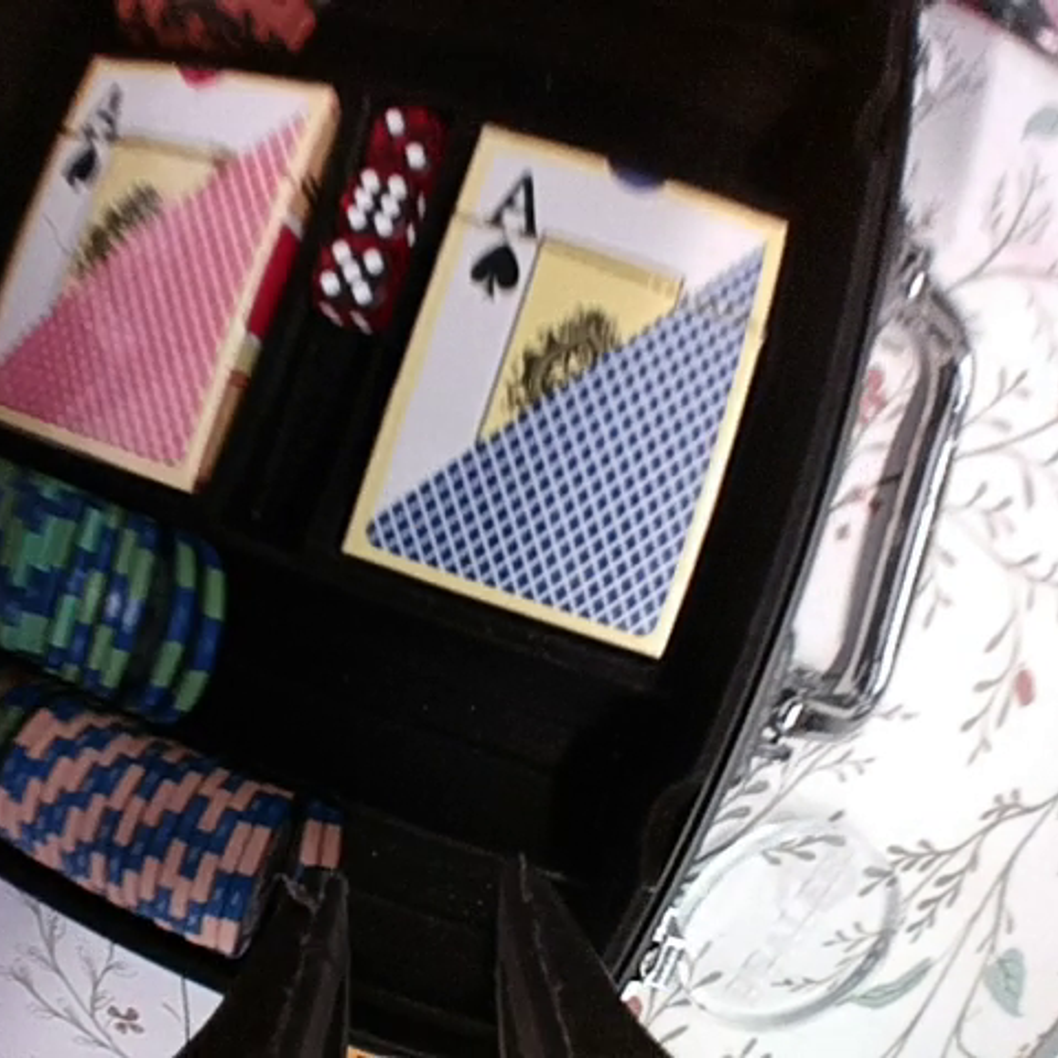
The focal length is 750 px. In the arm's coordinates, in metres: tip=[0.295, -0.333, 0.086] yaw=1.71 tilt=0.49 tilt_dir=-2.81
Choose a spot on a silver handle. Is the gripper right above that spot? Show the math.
Silver handle: pixel (821, 704)
Spot straight below the gripper: (450, 784)
Error right in the image ≈ 0.083 m
Error up in the image ≈ 0.012 m
Image right, in the arm's axes = (cos(yaw), sin(yaw)) = (cos(1.71), sin(1.71)) = (-0.139, 0.990)
Image up, in the arm's axes = (-sin(yaw), cos(yaw)) = (-0.990, -0.139)
Move = error right * image right + error up * image up = 0.083 * (-0.139, 0.990) + 0.012 * (-0.990, -0.139) = (-0.023, 0.081) m
Goal = tip + move = (0.295, -0.333) + (-0.023, 0.081) = (0.272, -0.252) m
Distance to move = sqrt((-0.023)^2 + 0.081^2) = 0.084 m
Lined up (within 0.02 m)? 0.084 >= 0.02, so no
